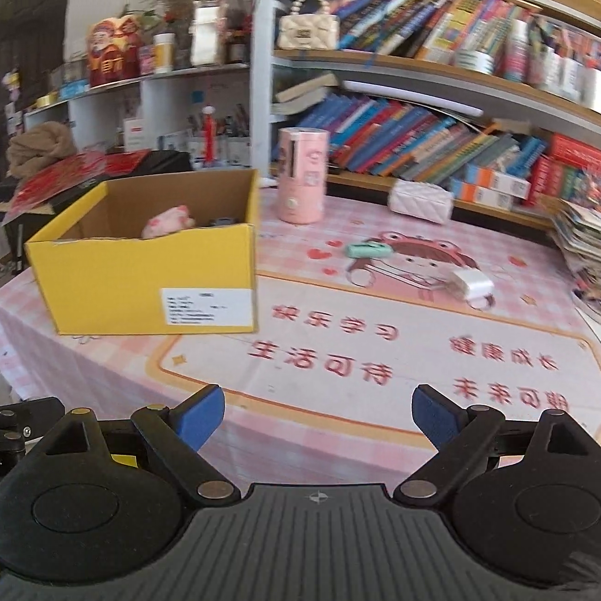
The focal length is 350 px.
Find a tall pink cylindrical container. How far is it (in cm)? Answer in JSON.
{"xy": [303, 175], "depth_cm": 53.8}
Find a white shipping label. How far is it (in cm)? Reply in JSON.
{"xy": [209, 309], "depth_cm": 32.3}
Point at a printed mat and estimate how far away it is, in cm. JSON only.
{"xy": [374, 343], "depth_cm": 34.7}
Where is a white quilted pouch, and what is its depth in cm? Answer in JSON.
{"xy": [418, 200], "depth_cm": 62.2}
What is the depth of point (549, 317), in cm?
40.6
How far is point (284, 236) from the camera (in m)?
0.54
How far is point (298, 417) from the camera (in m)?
0.27
